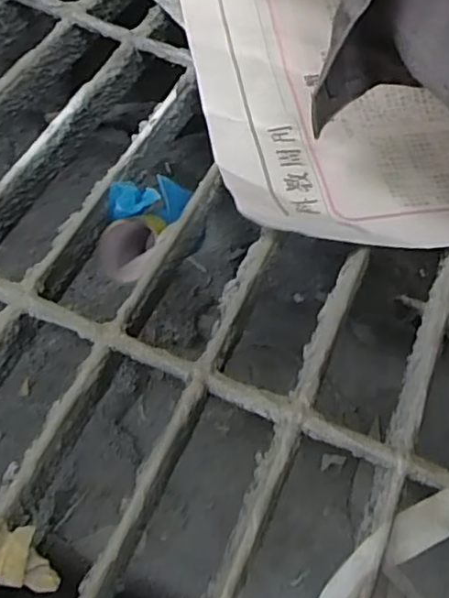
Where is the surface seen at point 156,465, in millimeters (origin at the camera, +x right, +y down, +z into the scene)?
(-25, 61, 231)

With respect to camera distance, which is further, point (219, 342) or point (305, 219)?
point (305, 219)

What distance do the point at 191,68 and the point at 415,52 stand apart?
6.35 inches

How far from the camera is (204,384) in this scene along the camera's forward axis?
249mm

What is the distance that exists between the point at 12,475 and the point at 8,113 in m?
0.20

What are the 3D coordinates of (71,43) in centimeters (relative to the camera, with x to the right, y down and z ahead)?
(-8.9, -14.9, 36.9)

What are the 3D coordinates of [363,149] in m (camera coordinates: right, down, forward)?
(0.071, -0.077, 0.319)

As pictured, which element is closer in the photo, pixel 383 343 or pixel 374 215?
pixel 374 215

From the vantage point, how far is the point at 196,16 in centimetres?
35.8

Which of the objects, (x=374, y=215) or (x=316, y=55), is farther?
(x=316, y=55)

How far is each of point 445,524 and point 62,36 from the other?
31.7 cm

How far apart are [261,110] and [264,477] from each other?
7.59 inches

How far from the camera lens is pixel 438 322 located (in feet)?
0.89

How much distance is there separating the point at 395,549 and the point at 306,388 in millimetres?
65

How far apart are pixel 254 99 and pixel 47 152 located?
11.1 cm

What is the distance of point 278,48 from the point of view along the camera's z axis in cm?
35.0

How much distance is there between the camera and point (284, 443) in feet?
0.77

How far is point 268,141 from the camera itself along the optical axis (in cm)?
32.1

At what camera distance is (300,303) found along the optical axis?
1.870 ft

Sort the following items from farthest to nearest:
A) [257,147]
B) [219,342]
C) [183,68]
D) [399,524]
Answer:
1. [183,68]
2. [257,147]
3. [219,342]
4. [399,524]

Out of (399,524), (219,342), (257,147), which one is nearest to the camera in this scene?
(399,524)

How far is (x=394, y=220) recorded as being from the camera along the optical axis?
0.29 meters

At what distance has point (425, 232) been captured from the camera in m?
0.29
